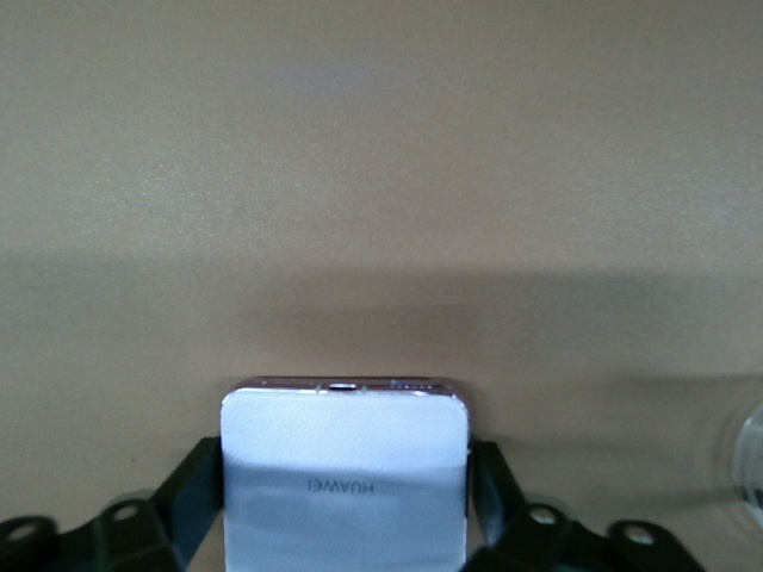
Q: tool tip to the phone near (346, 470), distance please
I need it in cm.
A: About 2.4 cm straight-line.
